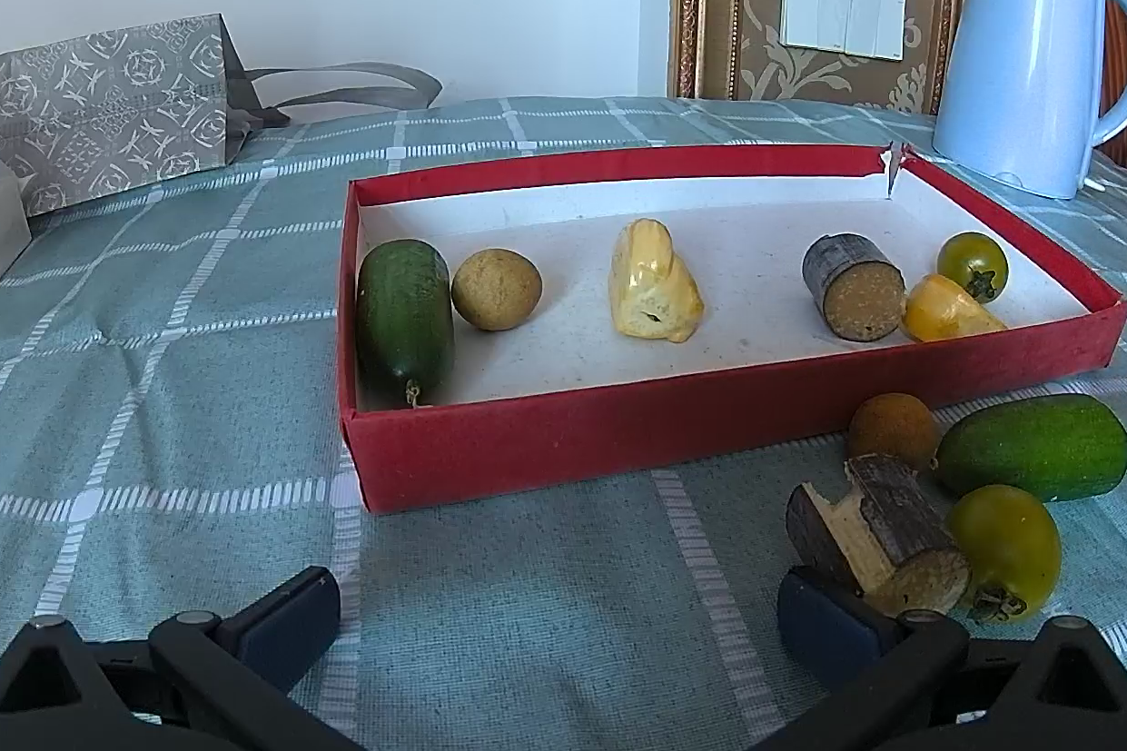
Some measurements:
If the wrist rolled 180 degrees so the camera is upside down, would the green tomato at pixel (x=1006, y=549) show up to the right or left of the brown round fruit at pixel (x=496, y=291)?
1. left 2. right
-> 1.
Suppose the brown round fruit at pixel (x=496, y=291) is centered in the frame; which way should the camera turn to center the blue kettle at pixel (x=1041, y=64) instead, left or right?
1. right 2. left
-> 1.
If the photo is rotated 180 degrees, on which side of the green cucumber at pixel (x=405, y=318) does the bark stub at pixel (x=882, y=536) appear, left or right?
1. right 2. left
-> 2.
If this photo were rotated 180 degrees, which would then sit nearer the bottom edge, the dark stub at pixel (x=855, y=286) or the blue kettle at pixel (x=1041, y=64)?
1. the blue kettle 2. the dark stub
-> 1.
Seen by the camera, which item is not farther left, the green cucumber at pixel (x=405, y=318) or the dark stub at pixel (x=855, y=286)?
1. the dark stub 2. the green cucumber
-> 1.
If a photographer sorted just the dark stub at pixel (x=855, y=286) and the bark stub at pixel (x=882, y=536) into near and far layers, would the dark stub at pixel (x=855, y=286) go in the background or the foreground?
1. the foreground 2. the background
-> 2.
